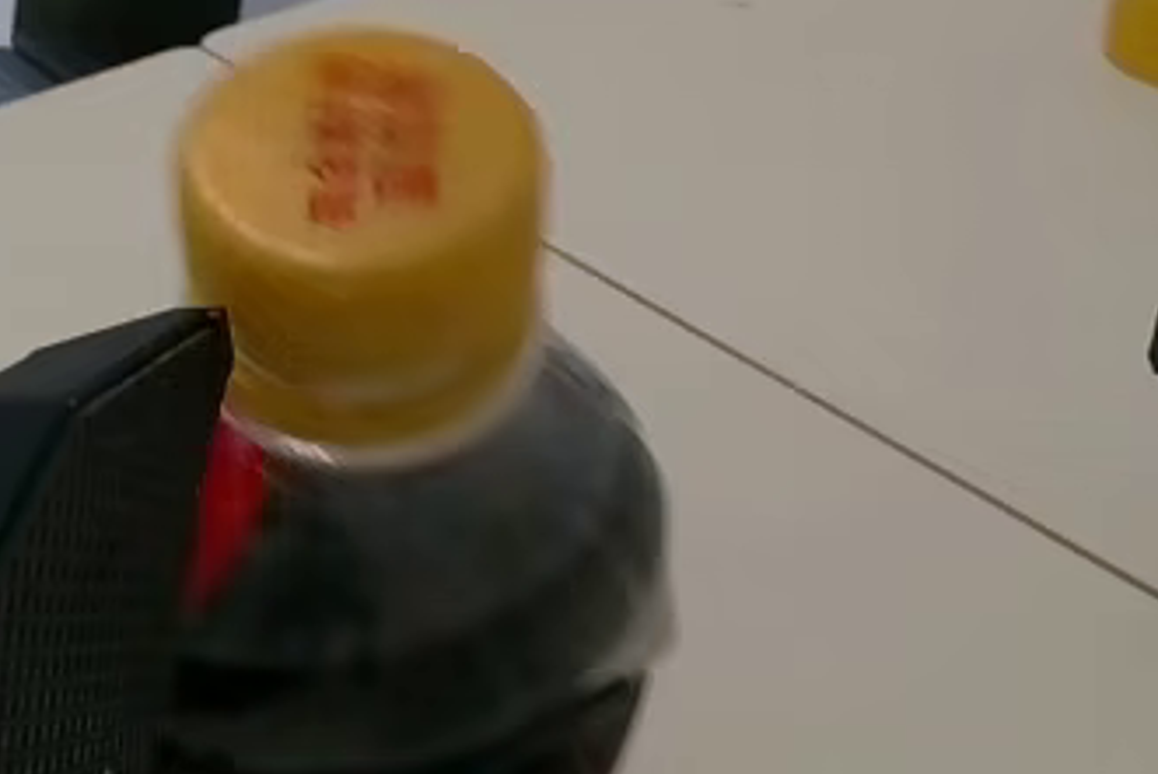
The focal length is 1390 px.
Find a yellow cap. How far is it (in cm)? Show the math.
Position in the image: (365, 169)
Edge pixels: (362, 29), (362, 443)
Apparent size = 443 - 29 = 414 px
Actual size ≈ 3.4 cm
Distance from the camera = focal length × actual size / apparent size = 1390 × 3.4 / 414 = 11.4 cm
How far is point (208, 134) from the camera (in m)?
0.106
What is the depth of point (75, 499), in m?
0.074
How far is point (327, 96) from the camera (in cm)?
10.9
